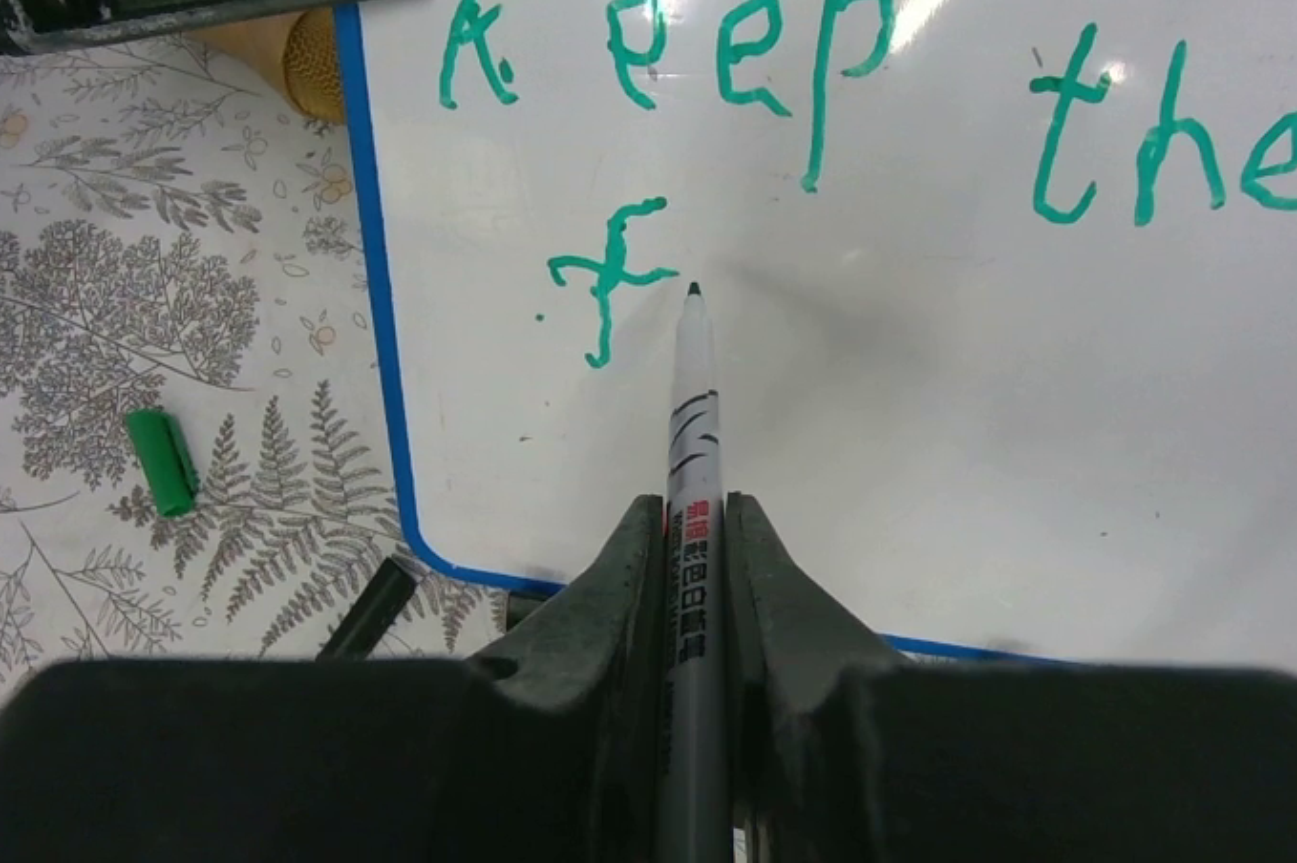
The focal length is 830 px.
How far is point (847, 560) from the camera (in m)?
0.248
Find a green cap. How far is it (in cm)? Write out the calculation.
Location: (153, 428)
Opposite edges: (145, 410), (184, 512)
Size in the image = sqrt((184 - 145)^2 + (512 - 410)^2) = 109 px
Physical size ≈ 4.1 cm
Depth = focal length * physical size / size in the image = 830 * 4.1 / 109 = 31.2 cm
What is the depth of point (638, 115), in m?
0.188
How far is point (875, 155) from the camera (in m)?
0.186
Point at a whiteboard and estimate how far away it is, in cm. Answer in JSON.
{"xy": [1116, 424], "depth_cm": 21.9}
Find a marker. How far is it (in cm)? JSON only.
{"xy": [694, 791], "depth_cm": 9.1}
